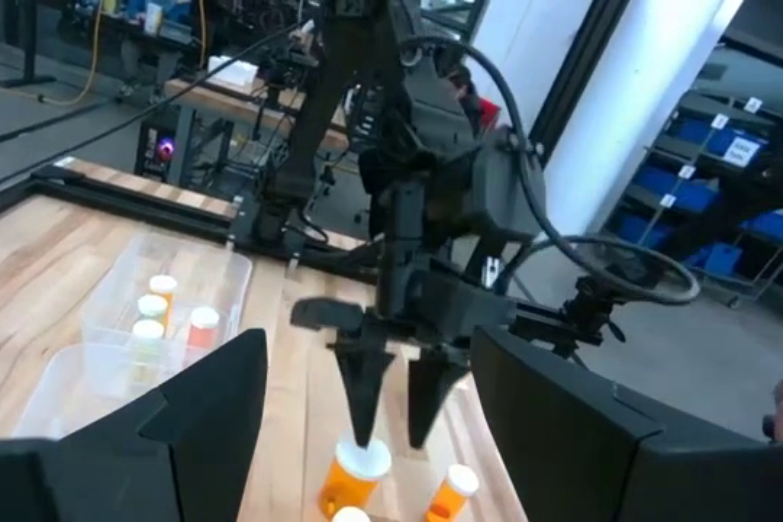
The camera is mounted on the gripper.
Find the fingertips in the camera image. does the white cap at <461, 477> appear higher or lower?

lower

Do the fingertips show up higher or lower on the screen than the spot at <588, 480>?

higher

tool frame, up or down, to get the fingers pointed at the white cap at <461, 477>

down

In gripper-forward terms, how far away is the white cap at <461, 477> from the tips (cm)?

21.7

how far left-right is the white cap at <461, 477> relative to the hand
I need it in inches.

4.2 right

